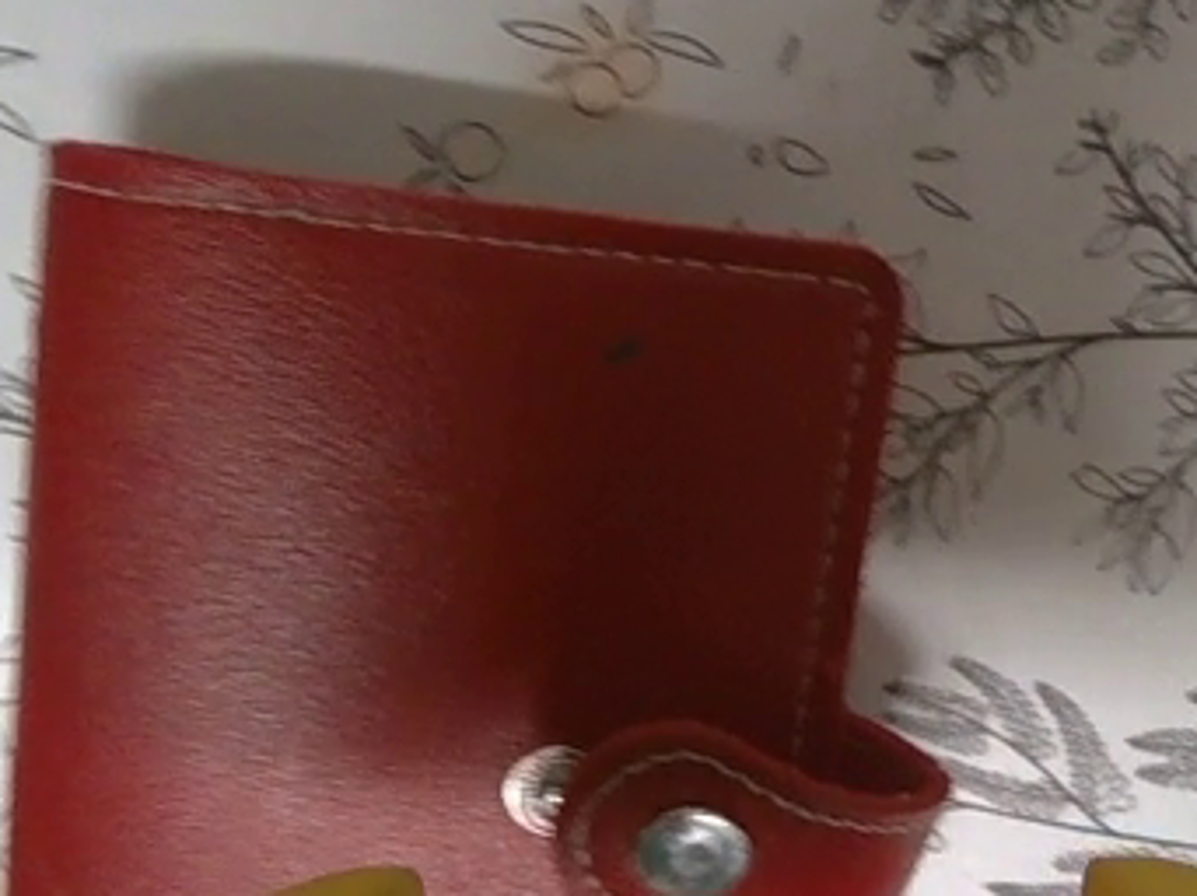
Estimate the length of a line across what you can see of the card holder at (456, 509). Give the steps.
Physical size: about 8.1 cm
Edges: (22, 681), (889, 731)
Size in the image = sqrt((889 - 22)^2 + (731 - 681)^2) = 868 px
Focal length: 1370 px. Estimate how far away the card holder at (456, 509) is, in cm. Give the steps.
Distance from the camera = focal length * physical size / size in the image = 1370 * 8.1 / 868 = 12.8 cm
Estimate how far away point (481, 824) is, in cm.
12.4
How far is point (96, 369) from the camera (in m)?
0.12
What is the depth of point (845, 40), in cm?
12.8
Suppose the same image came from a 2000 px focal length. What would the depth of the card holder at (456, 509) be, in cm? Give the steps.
Distance from the camera = focal length * physical size / size in the image = 2000 * 8.1 / 868 = 18.7 cm
